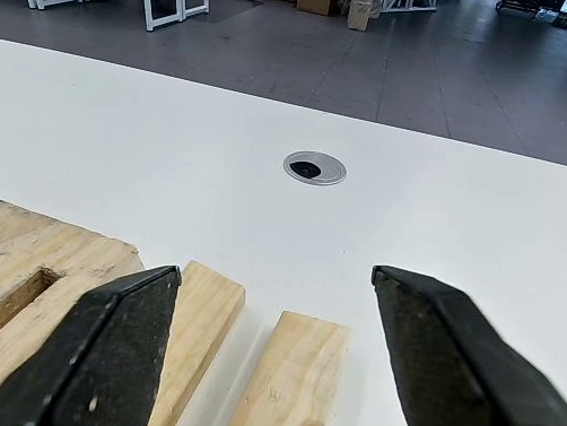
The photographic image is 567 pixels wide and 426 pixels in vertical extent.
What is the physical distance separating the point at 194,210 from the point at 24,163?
5.82 inches

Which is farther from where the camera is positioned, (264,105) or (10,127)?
(264,105)

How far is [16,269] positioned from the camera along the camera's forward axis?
0.533 ft

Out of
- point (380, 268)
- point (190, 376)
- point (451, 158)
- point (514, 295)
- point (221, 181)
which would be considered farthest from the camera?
point (451, 158)

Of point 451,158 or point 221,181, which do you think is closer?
point 221,181

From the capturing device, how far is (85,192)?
0.260 metres

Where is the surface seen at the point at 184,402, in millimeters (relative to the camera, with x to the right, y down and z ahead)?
(-42, 80, 136)

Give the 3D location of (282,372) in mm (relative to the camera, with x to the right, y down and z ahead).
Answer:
(0, 69, 142)

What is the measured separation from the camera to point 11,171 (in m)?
0.270

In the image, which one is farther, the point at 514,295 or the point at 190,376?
the point at 514,295

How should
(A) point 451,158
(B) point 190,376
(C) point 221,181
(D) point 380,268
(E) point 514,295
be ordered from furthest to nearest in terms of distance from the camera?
(A) point 451,158, (C) point 221,181, (E) point 514,295, (B) point 190,376, (D) point 380,268

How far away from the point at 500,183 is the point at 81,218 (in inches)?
14.31

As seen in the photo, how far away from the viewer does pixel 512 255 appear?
25.7 cm

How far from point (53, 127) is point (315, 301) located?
29.8cm

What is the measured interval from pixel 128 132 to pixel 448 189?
0.996 feet

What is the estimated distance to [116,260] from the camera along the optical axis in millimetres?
174

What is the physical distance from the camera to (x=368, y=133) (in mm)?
397

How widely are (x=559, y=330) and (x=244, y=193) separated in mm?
232

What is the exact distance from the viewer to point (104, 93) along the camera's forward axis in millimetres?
398

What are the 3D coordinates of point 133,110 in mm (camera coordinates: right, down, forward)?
(-157, -106, 374)

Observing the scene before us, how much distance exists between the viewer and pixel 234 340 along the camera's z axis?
0.174 metres

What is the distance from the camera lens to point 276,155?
33.5 cm

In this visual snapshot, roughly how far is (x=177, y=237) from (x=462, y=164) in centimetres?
29.2
